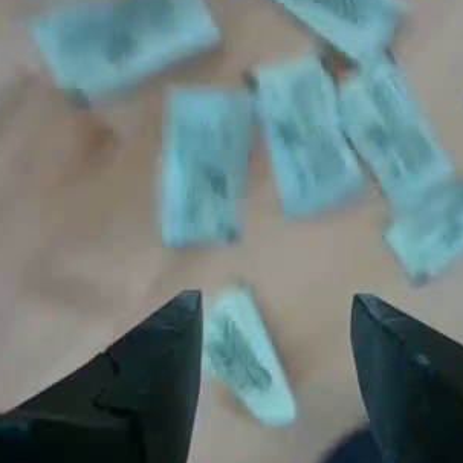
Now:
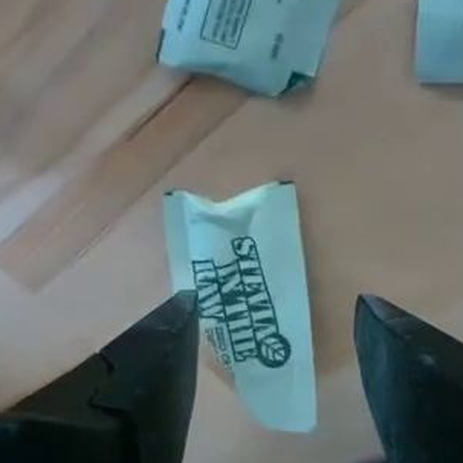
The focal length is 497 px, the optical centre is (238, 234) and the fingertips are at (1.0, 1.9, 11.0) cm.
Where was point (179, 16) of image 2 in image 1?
[168, 219]
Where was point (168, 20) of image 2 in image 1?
[163, 223]
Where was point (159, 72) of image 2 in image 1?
[163, 247]
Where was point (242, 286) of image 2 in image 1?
[236, 347]
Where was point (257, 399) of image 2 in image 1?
[258, 409]
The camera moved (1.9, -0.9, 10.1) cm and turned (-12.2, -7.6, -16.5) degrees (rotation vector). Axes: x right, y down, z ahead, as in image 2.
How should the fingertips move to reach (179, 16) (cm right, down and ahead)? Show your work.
Match in image 1: (168, 219)
Lens distortion: small
Corrected for the turn = (168, 219) rotated by (12.2, 7.6, 16.5) degrees = (255, 102)
Parallax in y = 102 − 16 = 86 px
Pixels from centre = 102 − 234 = -132 px
Depth = (focal length × move down − pixels from centre × move ahead) ÷ parallax = (497 × (-0.9) − (-132) × 10.1) ÷ 86 = (-447.3 − (-1333.2)) ÷ 86 = 885.9 ÷ 86 = 10.3 cm
Right of the camera = (x − centre x) × depth ÷ focal length = (179 − 238) × 10.3 ÷ 497 = -1.2 cm
Down from the camera = (y − centre y) × depth ÷ focal length = (16 − 234) × 10.3 ÷ 497 = -4.5 cm
Offset = (right, down, depth) − fingertips = (-1.2, -4.5, 10.3) − (1.0, 1.9, 11.0) = (-2.2, -6.4, -0.7) cm
Between the fingers? no
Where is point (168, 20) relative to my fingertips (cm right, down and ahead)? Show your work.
Match in image 1: (163, 223)
Lens distortion: small
Corrected for the turn = (163, 223) rotated by (12.2, 7.6, 16.5) degrees = (249, 105)
Parallax in y = 105 − 20 = 85 px
Pixels from centre = 105 − 234 = -129 px
Depth = (focal length × move down − pixels from centre × move ahead) ÷ parallax = (497 × (-0.9) − (-129) × 10.1) ÷ 85 = (-447.3 − (-1302.9)) ÷ 85 = 855.6 ÷ 85 = 10.1 cm
Right of the camera = (x − centre x) × depth ÷ focal length = (168 − 238) × 10.1 ÷ 497 = -1.4 cm
Down from the camera = (y − centre y) × depth ÷ focal length = (20 − 234) × 10.1 ÷ 497 = -4.3 cm
Offset = (right, down, depth) − fingertips = (-1.4, -4.3, 10.1) − (1.0, 1.9, 11.0) = (-2.4, -6.2, -0.9) cm
Between the fingers? no
